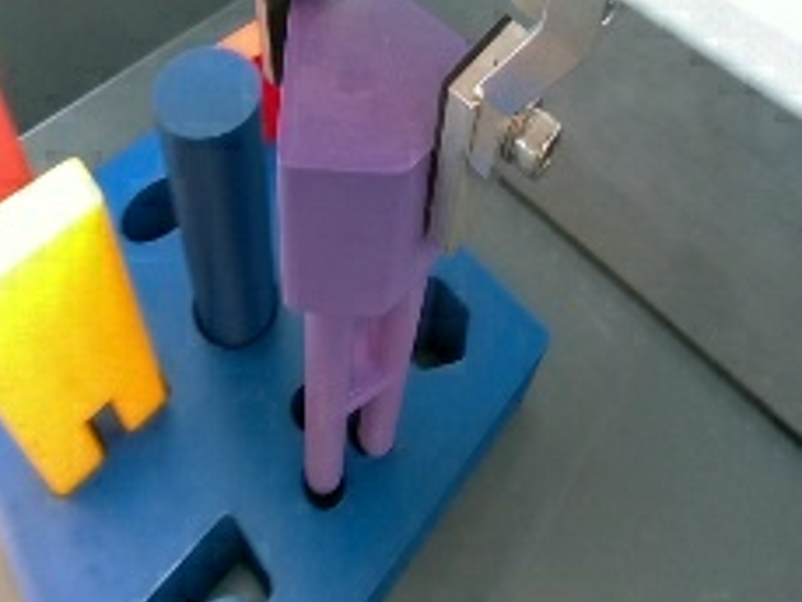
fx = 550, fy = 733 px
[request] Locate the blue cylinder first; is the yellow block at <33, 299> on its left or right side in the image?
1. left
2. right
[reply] 1. left
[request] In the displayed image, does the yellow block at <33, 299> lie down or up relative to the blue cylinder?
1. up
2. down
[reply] 2. down
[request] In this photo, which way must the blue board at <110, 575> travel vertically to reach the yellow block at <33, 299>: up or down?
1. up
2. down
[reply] 1. up
